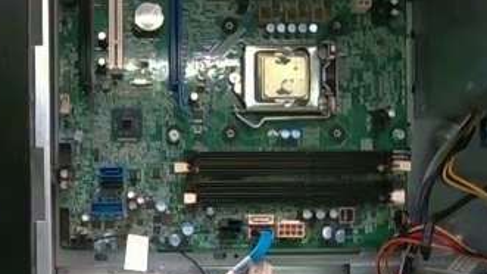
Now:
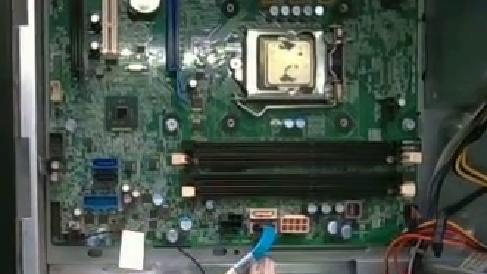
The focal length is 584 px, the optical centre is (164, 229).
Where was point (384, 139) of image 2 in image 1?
[376, 148]
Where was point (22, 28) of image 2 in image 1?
[37, 48]
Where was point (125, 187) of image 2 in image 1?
[130, 194]
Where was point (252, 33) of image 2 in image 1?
[250, 49]
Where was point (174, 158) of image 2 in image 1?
[176, 166]
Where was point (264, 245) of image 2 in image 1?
[261, 249]
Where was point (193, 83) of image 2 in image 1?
[194, 96]
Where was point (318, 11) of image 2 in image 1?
[312, 28]
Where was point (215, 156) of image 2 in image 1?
[215, 165]
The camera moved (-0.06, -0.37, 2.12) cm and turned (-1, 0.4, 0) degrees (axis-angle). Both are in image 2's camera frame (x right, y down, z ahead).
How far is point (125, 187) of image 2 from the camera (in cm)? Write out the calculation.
In image 1: (130, 194)
Lens distortion: small
Corrected for the turn = (130, 194) rotated by (1, -0.4, 0) degrees = (126, 184)
Shift in y = 184 - 187 = -3 px, too small to triangulate
Depth by eye ≈ 38.3 cm
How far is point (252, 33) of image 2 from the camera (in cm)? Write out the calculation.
In image 1: (250, 49)
Lens distortion: small
Corrected for the turn = (250, 49) rotated by (1, -0.4, 0) degrees = (246, 38)
Shift in x = 246 - 252 = -6 px, too small to triangulate
Depth by eye ≈ 38.1 cm
